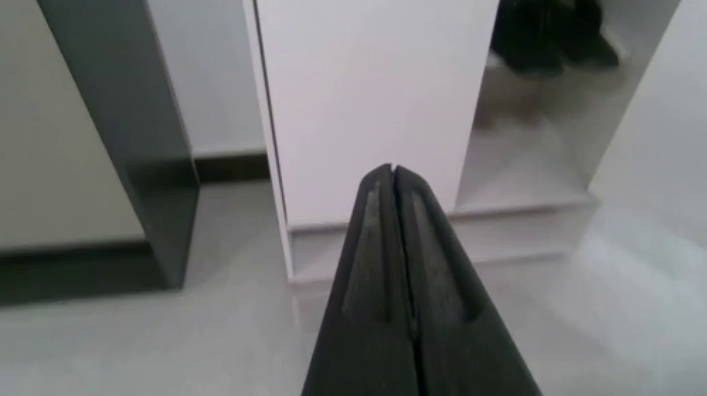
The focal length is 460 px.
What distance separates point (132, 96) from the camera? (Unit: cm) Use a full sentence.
Point (132, 96) is at a depth of 65.2 cm.
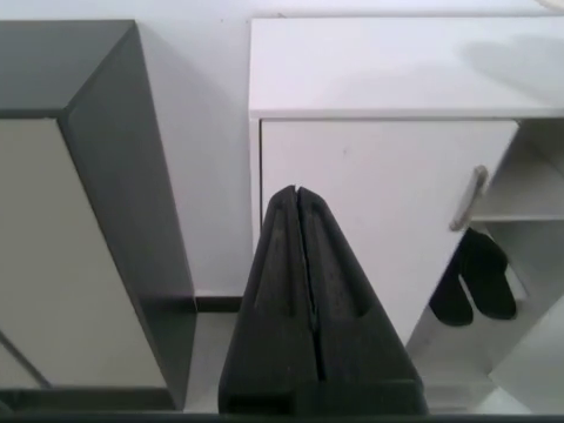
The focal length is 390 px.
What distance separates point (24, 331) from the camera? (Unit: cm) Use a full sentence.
Point (24, 331) is at a depth of 64.3 cm.
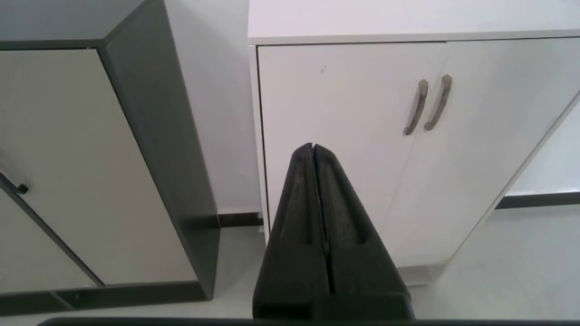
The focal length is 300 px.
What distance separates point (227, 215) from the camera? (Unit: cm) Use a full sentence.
Point (227, 215) is at a depth of 107.0 cm.
